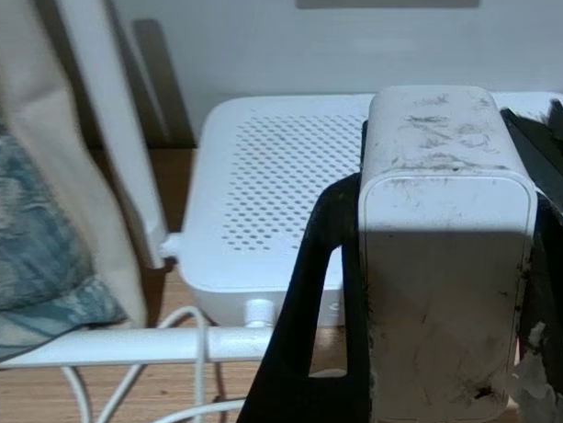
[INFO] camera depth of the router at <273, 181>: 32 centimeters
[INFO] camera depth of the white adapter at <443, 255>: 11 centimeters
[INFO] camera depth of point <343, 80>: 35 centimeters
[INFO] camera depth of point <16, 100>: 22 centimeters
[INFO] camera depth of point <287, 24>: 33 centimeters
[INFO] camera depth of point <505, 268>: 11 centimeters
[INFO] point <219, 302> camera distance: 29 centimeters
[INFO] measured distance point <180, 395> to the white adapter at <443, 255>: 20 centimeters
